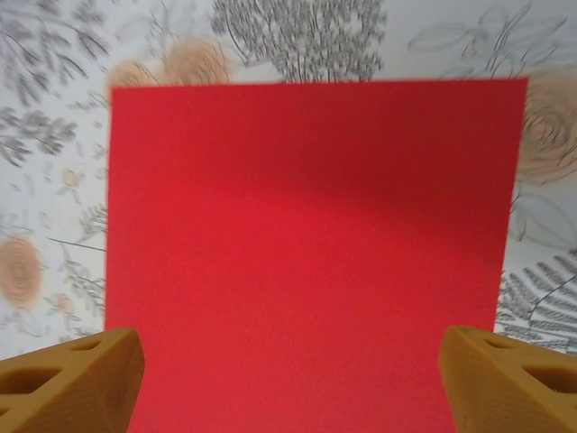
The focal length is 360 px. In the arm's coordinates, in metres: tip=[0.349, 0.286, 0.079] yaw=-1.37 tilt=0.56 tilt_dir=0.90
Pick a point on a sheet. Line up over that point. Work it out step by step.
Sheet: at (306, 244)
Going straight down, the gripper lands at: (347, 289)
Error right in the image ~ -0.019 m
Error up in the image ~ 0.019 m
Image right, in the arm's axes = (cos(yaw), sin(yaw)) = (cos(-1.37), sin(-1.37)) = (0.199, -0.980)
Image up, in the arm's axes = (-sin(yaw), cos(yaw)) = (0.980, 0.199)
Move = error right * image right + error up * image up = -0.019 * (0.199, -0.980) + 0.019 * (0.980, 0.199) = (0.015, 0.022) m
Target = tip + move = (0.349, 0.286) + (0.015, 0.022) = (0.364, 0.308) m
Length of the move = sqrt(0.015**2 + 0.022**2) = 0.027 m
Lined up before the move (within 0.02 m)? 0.027 >= 0.02, so no
